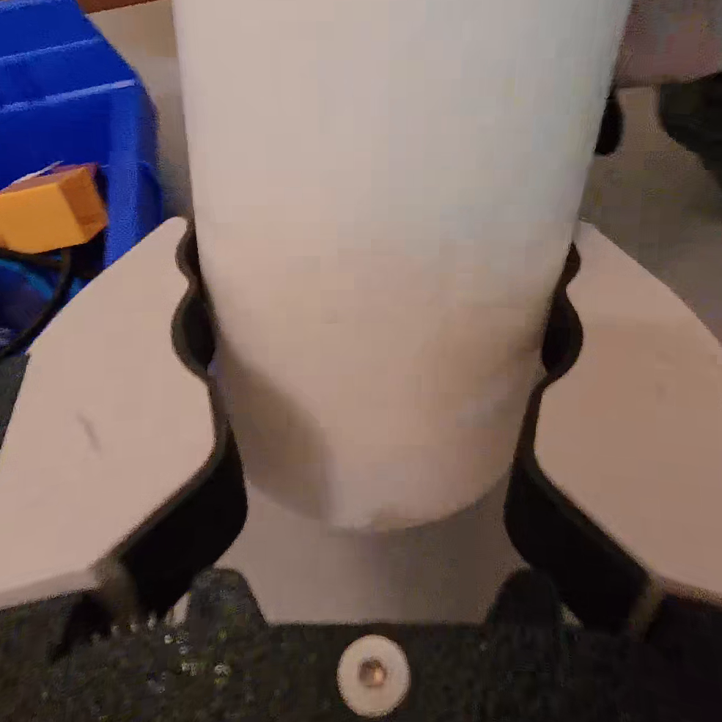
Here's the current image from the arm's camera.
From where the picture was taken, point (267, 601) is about 0.247 meters away.
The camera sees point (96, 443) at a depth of 0.077 meters.
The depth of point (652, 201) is 0.298 meters.
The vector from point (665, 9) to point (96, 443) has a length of 0.145 meters.
